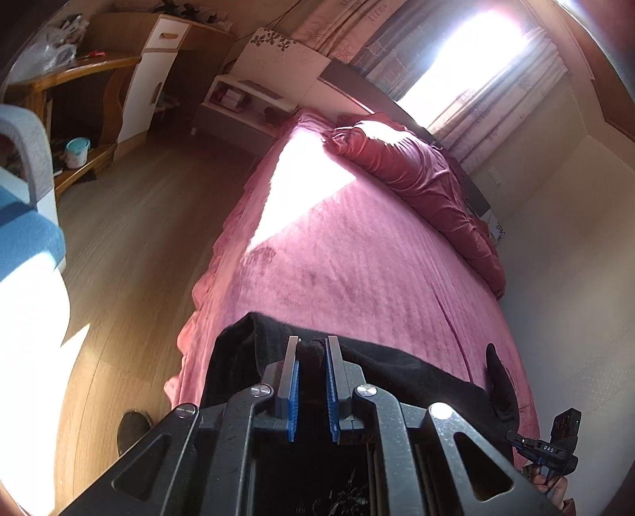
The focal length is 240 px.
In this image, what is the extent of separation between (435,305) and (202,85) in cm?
183.6

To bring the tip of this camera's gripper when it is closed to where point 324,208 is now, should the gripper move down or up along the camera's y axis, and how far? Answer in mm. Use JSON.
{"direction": "up", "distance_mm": 193}

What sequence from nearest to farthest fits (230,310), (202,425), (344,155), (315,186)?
(202,425) < (230,310) < (315,186) < (344,155)

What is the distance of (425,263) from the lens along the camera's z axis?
0.718m

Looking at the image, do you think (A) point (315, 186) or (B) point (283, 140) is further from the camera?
(B) point (283, 140)

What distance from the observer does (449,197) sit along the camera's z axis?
1117 millimetres

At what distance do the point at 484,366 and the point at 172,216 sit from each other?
1251 mm

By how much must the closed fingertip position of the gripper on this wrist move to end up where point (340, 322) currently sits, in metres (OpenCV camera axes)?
(0.042, 0.032, 0.226)

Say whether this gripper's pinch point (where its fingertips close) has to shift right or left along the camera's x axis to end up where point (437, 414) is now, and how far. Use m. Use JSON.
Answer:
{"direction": "right", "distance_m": 0.040}

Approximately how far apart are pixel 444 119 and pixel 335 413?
6.821 ft

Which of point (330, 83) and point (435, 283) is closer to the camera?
point (435, 283)

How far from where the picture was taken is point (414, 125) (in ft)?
4.619

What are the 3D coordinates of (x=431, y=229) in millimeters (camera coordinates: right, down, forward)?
(601, -241, 1100)

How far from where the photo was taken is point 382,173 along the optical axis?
0.981 metres

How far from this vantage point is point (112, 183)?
73.4 cm

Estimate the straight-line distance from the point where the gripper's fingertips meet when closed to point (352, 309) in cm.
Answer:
26.5

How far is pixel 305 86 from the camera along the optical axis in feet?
4.132

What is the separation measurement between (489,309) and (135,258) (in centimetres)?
159.8

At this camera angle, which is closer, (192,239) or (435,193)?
(192,239)

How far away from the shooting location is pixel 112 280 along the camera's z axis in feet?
1.881

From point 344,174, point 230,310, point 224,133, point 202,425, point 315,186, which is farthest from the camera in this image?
point 224,133

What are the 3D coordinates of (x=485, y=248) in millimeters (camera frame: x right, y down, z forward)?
(1103, -182, 1256)

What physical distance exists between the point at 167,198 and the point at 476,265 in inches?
67.80

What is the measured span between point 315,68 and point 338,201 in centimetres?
129.6

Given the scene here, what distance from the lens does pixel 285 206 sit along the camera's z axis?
0.461m

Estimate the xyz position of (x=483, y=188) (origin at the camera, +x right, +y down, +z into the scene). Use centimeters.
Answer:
(170.1, -88.1, 185.1)

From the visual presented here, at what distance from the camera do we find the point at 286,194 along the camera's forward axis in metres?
0.492
